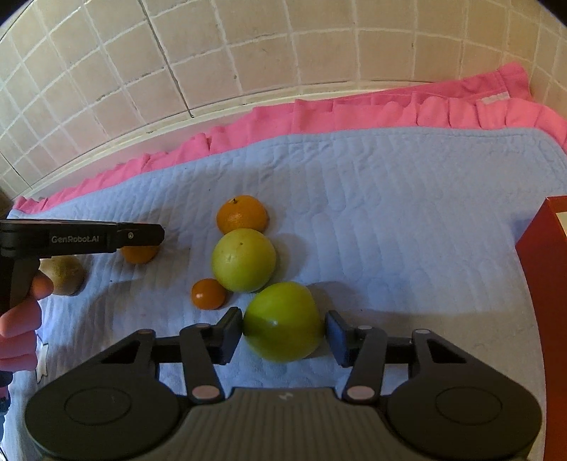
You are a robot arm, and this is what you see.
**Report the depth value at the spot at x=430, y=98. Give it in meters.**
Roughly 0.245 m.

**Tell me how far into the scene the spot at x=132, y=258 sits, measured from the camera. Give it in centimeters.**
That's 21.4 cm.

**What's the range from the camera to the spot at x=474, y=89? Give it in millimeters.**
Depth: 241 mm.

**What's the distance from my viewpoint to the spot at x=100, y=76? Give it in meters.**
Around 0.233 m.

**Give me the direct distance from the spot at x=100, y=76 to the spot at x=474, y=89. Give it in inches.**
Around 19.9 in, point to point.

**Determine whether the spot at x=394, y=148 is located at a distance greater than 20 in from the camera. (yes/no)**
No

